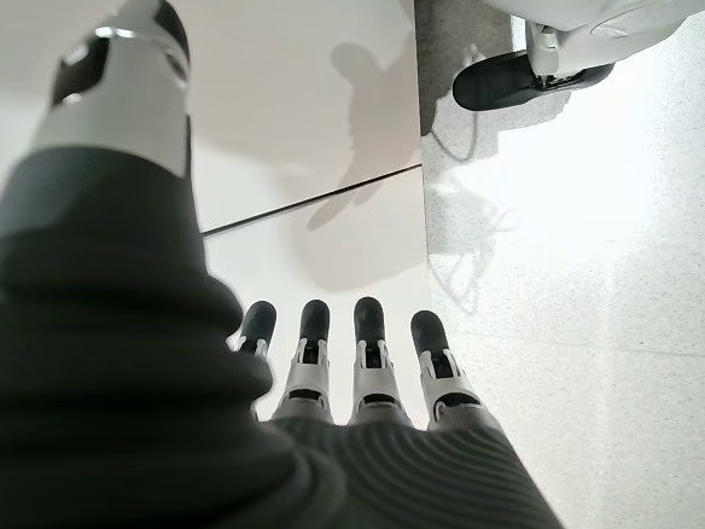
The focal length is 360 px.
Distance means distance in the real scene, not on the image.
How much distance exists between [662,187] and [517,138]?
19.6 cm

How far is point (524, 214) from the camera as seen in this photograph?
1.909ft

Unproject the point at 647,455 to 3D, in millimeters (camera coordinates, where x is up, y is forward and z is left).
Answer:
(-297, 582, -456)

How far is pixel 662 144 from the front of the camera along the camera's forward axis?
1.636ft

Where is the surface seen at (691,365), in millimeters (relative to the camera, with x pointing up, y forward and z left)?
(-143, 535, -478)

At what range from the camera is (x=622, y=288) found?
0.555m

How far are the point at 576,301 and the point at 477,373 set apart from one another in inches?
8.10

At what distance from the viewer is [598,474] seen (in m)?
0.619

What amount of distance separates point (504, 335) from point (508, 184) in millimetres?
254

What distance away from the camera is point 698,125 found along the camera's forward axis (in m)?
0.478

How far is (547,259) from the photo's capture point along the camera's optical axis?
0.585m

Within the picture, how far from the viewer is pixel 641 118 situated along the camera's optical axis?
0.500 metres

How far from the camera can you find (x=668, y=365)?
0.549 meters

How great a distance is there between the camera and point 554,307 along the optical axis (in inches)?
23.49

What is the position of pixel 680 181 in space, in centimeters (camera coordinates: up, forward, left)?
(11.0, 50.0, -43.2)

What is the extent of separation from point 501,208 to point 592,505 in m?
0.530

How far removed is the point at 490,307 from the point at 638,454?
31.0cm

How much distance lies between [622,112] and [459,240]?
27.3cm
